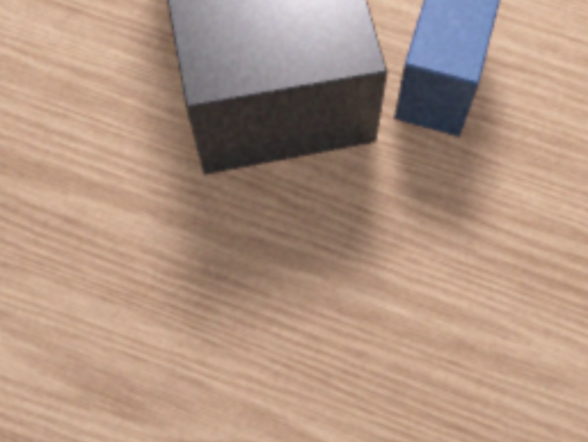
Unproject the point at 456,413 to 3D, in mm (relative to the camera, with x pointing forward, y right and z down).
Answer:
(321, 60, 71)

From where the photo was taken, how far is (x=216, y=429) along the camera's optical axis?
12.63 inches

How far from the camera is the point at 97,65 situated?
37.7 centimetres

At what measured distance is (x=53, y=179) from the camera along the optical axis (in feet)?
1.173

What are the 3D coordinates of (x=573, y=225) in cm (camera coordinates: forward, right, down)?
(34.7, 11.4, 0.2)

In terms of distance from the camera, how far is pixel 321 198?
1.158 ft

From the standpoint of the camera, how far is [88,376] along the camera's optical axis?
329mm

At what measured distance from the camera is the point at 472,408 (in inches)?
12.66

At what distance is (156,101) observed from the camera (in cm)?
37.0

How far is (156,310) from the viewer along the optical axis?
337 millimetres

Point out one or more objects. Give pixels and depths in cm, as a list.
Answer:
- box (264,5): 31.8 cm
- block (449,49): 32.5 cm
